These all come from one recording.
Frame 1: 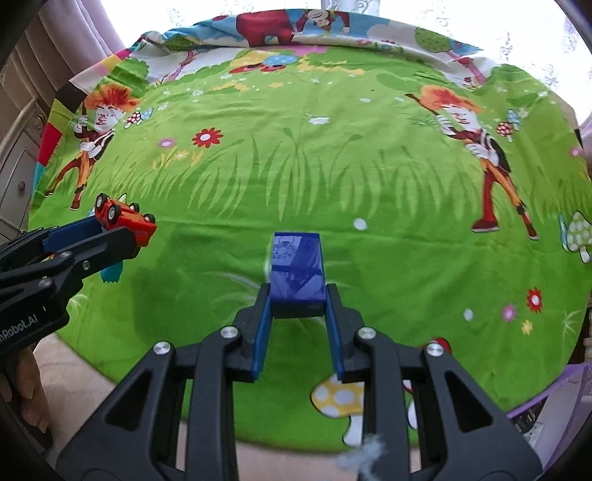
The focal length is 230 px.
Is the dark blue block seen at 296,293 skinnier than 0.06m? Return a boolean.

true

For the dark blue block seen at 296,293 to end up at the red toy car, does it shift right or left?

left

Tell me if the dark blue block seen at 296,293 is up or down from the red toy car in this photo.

down

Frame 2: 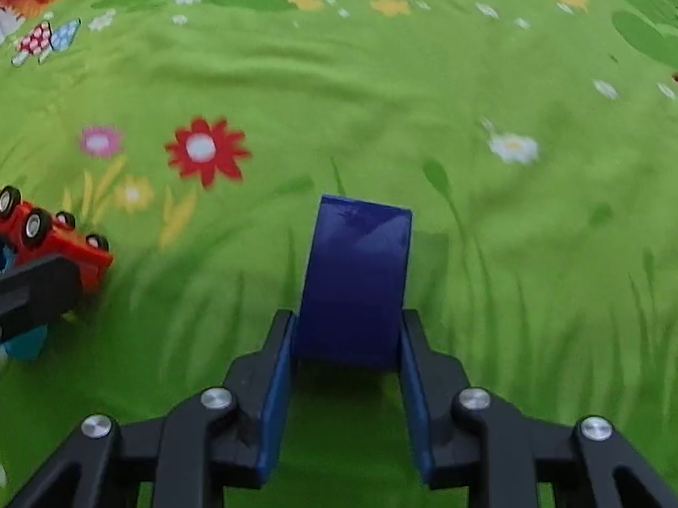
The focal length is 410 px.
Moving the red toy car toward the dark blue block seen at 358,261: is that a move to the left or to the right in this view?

right

